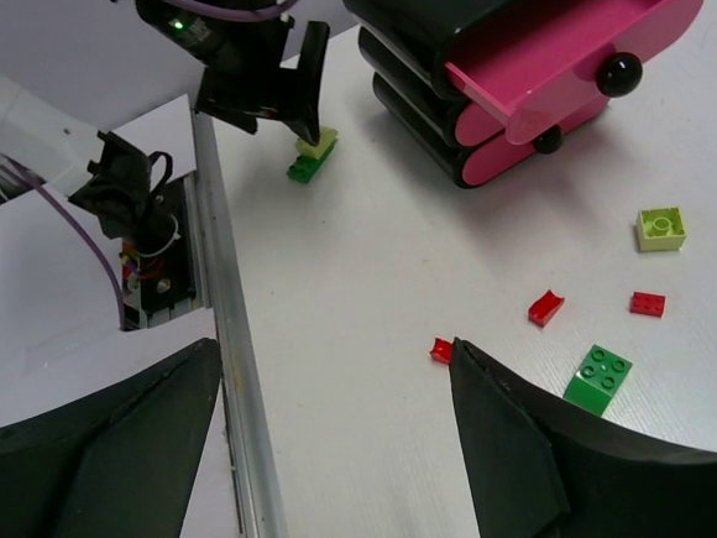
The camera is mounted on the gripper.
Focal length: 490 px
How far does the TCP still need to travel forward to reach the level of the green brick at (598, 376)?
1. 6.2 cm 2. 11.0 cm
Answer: 2
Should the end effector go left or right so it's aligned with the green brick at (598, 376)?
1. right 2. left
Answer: 1
